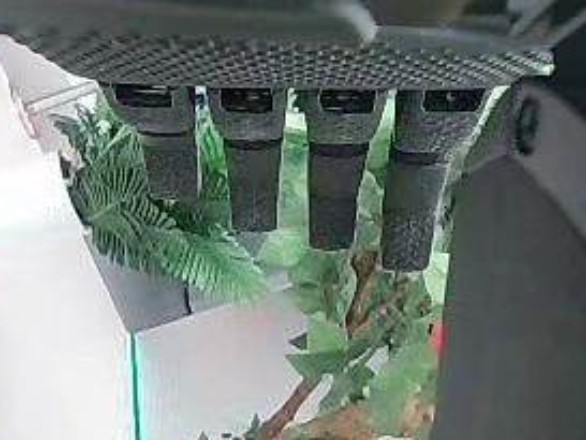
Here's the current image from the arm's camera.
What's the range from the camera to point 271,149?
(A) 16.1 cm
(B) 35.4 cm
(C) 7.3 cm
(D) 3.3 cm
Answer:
(A)
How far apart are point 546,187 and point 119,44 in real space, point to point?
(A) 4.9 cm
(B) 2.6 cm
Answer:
(A)
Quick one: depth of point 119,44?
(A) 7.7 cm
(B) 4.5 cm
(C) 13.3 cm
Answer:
(A)
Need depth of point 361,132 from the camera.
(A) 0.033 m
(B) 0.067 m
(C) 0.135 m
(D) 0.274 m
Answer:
(C)
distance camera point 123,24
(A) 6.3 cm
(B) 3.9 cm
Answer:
(A)
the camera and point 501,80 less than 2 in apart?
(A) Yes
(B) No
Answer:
(B)
